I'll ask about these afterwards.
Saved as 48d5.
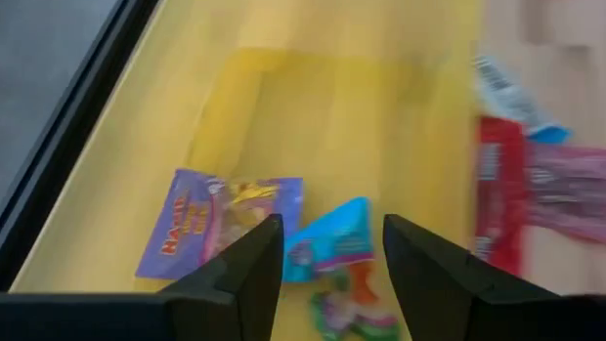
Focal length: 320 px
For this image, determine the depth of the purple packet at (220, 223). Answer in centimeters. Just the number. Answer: 19.0
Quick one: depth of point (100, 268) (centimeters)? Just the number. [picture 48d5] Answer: 20.0
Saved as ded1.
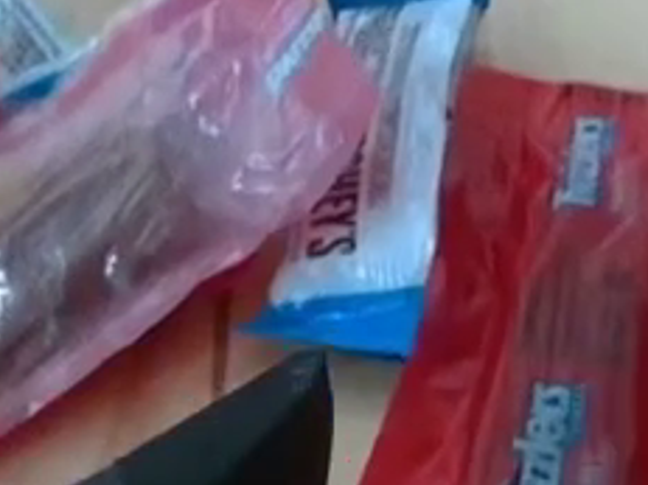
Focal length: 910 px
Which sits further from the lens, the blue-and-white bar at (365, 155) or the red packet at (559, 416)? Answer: blue-and-white bar
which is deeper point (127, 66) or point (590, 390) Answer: point (127, 66)
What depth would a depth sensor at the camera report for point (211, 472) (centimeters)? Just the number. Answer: 7.6
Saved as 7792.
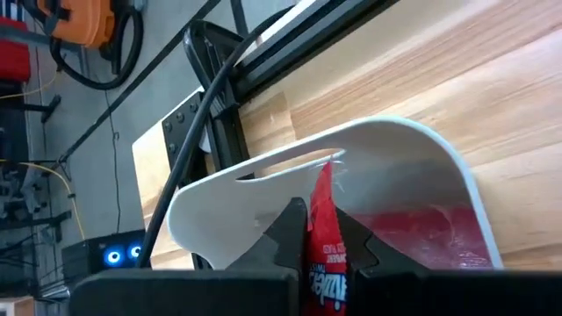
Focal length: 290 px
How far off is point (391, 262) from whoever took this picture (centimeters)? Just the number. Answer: 6.1
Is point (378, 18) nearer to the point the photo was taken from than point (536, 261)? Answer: nope
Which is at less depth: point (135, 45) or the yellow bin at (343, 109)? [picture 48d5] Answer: yellow bin at (343, 109)
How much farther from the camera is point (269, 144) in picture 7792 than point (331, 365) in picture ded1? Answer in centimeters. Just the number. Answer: 6.6
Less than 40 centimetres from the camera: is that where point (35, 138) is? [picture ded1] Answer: yep
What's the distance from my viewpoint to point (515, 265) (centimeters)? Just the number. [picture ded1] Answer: 13.7
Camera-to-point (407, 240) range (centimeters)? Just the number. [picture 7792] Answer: 14.5
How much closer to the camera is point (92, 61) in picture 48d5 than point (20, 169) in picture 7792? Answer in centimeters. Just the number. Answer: 297.4
